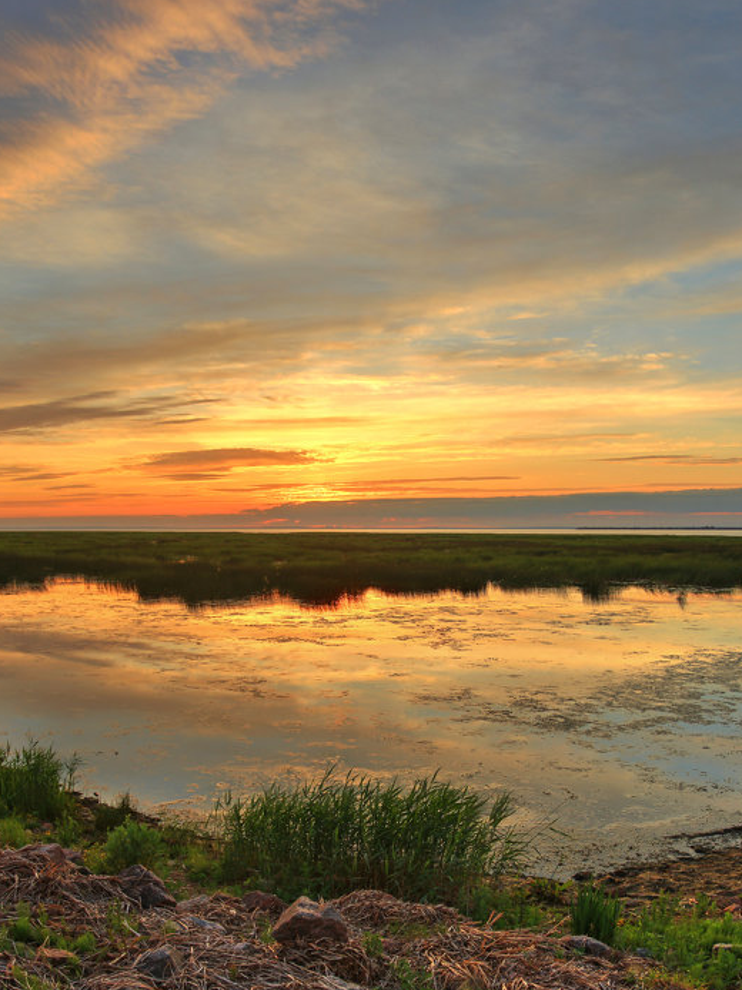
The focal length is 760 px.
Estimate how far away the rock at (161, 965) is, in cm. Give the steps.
Endpoints: (134, 963), (183, 962)
Physical span ≈ 33.5 cm
Span in pixels = √((183 − 134)² + (963 − 962)²) = 49 px
Distance from the camera = focal length × physical span / span in pixels = 760 × 33.5 / 49 = 519.6 cm
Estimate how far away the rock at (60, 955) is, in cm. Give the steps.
Endpoints: (36, 954), (78, 959)
Physical span ≈ 29.5 cm
Span in pixels = √((78 − 36)² + (959 − 954)²) = 42 px
Distance from the camera = focal length × physical span / span in pixels = 760 × 29.5 / 42 = 533.8 cm
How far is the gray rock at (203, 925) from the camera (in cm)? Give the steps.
Endpoints: (185, 918), (226, 931)
Physical span ≈ 34.6 cm
Span in pixels = √((226 − 185)² + (931 − 918)²) = 43 px
Distance from the camera = focal length × physical span / span in pixels = 760 × 34.6 / 43 = 611.5 cm
